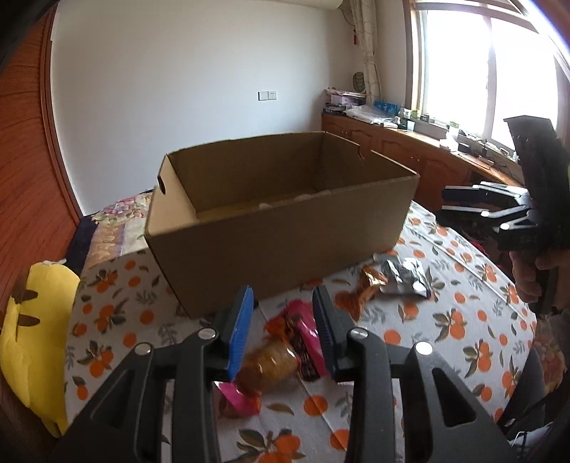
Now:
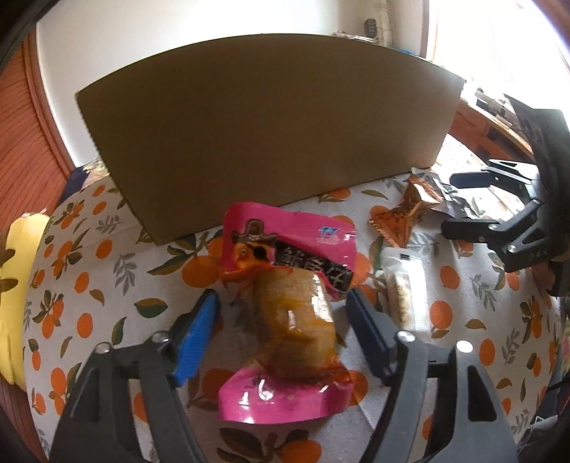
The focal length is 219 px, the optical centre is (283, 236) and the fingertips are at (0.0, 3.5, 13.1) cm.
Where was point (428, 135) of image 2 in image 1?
[387, 227]
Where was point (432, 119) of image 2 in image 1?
[390, 215]
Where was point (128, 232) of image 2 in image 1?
[166, 307]
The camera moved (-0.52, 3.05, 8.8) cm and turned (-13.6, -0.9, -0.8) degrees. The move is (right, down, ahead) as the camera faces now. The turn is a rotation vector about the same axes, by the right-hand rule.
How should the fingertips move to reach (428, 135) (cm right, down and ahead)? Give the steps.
In image 1: (387, 227)
Lens distortion: too large to triangulate
Depth by eye ≈ 16.2 cm
Right of the camera ≈ 14.0 cm
Down from the camera ≈ -9.8 cm
Offset = (right, down, depth) - fingertips = (14.0, -9.8, 16.2) - (0.0, 3.5, 13.1) = (14.0, -13.3, 3.1) cm
Would closing now pinch that exact spot? no
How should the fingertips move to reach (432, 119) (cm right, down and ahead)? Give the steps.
In image 1: (390, 215)
Lens distortion: too large to triangulate
Depth by eye ≈ 14.6 cm
Right of the camera ≈ 13.7 cm
Down from the camera ≈ -10.8 cm
Offset = (right, down, depth) - fingertips = (13.7, -10.8, 14.6) - (0.0, 3.5, 13.1) = (13.7, -14.3, 1.5) cm
Would closing now pinch that exact spot? no
